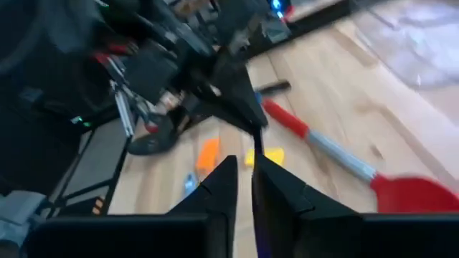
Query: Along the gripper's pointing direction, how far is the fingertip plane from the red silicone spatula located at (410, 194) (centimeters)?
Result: 9.1 centimeters.
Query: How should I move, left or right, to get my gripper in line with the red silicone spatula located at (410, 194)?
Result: Right.
